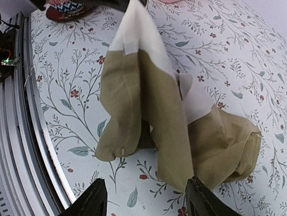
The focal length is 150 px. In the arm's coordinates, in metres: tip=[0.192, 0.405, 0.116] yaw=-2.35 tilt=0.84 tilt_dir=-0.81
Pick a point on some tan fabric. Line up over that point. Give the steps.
Tan fabric: at (152, 103)
Spot straight below the gripper: (144, 177)
Gap right in the image ≈ 0.008 m
Gap up in the image ≈ 0.064 m
Image right, in the arm's axes = (cos(yaw), sin(yaw)) = (cos(-2.35), sin(-2.35)) = (-0.703, -0.711)
Image up, in the arm's axes = (-sin(yaw), cos(yaw)) = (0.711, -0.703)
Move = gap right · image right + gap up · image up = 0.008 · (-0.703, -0.711) + 0.064 · (0.711, -0.703) = (0.040, -0.051) m
Goal = tip + move = (0.192, 0.405) + (0.040, -0.051) = (0.232, 0.354) m
Distance to move = √(0.040² + (-0.051)²) = 0.065 m
Lined up before moving (within 0.02 m)? 0.065 ≥ 0.02, so no
